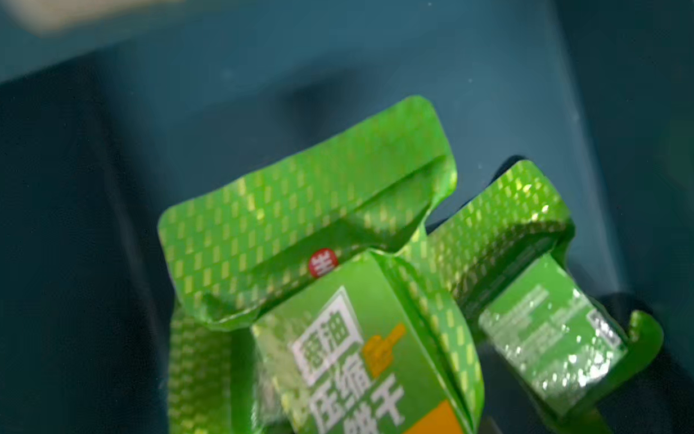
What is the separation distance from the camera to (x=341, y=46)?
0.482 ft

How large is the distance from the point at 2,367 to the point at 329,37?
5.36 inches

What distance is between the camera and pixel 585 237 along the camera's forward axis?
136 millimetres

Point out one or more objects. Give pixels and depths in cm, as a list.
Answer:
- green cookie (369, 364): 7.3 cm

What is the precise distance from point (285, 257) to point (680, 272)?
0.119m

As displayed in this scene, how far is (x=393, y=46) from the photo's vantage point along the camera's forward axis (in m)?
0.145

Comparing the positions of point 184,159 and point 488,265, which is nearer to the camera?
point 488,265

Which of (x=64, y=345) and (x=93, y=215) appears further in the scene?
(x=93, y=215)

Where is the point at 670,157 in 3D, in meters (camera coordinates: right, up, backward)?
(0.093, 0.016, -0.099)

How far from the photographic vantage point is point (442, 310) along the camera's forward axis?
3.02 inches

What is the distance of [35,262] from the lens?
12.2 centimetres

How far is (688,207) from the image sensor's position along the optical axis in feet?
0.315

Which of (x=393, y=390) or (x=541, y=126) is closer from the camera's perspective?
(x=393, y=390)

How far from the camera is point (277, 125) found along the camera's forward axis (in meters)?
0.150

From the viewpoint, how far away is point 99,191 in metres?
0.153

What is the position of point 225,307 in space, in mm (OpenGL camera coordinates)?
(-27, -19, -87)

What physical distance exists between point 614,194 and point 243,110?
0.143m

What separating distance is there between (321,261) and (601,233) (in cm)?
11.6
